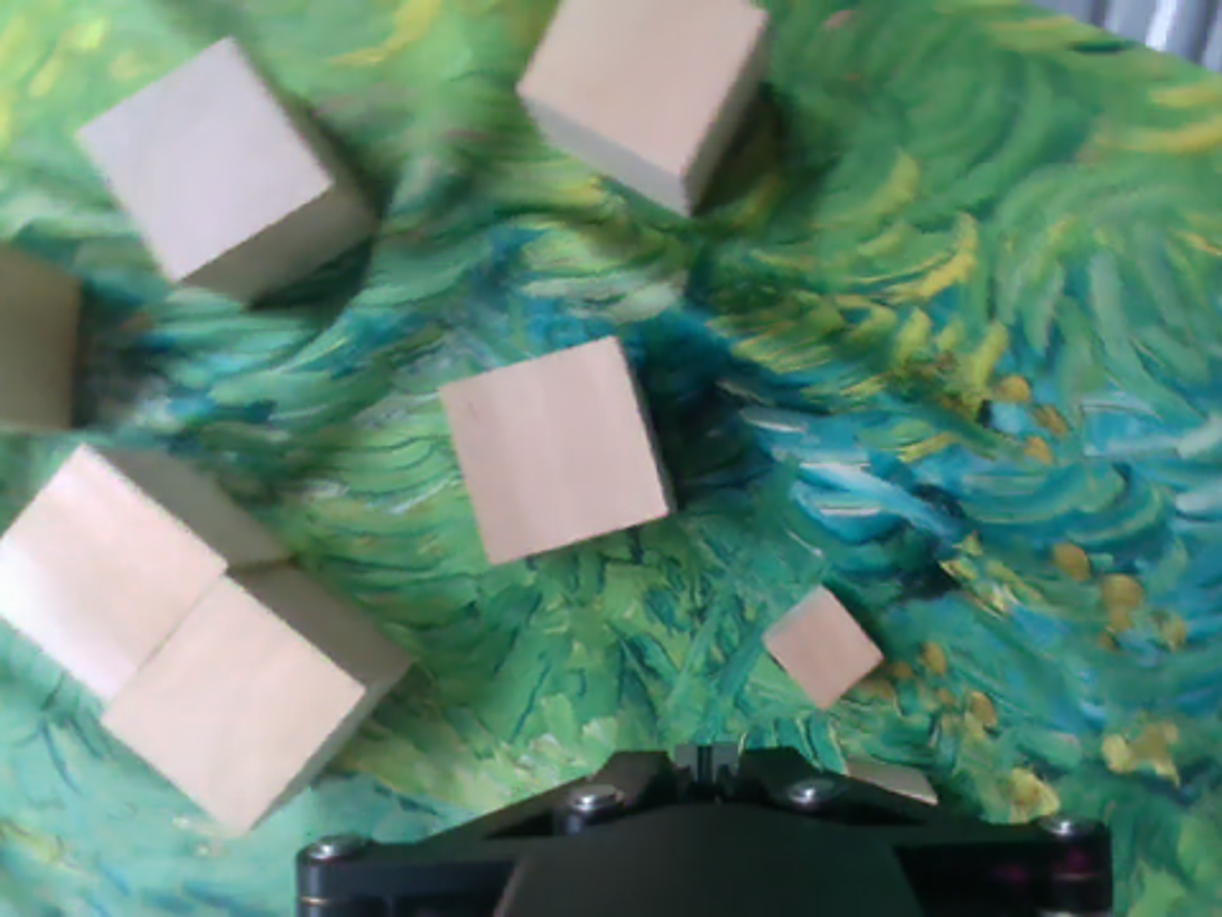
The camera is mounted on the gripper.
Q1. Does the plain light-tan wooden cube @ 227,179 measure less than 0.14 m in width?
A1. yes

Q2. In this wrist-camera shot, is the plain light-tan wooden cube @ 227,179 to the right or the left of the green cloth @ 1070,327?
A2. left

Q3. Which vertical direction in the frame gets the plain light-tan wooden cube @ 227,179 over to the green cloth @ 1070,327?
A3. down

